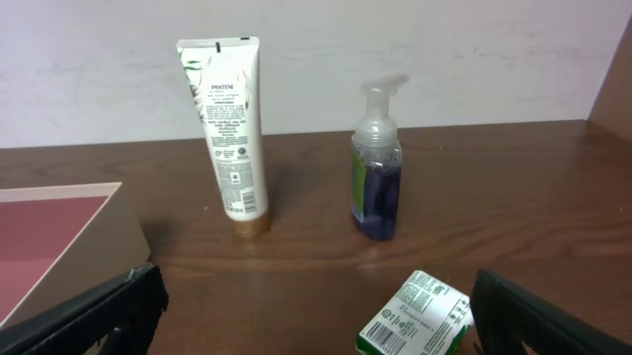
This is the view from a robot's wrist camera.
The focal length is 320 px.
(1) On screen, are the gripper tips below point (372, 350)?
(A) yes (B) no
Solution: B
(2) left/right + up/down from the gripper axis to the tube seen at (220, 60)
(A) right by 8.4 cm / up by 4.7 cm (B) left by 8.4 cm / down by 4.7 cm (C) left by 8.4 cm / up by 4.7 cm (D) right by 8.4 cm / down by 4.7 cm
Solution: C
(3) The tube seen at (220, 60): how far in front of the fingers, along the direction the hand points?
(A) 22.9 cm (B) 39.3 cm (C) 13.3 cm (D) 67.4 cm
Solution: A
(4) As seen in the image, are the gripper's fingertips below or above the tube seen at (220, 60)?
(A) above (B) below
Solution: B
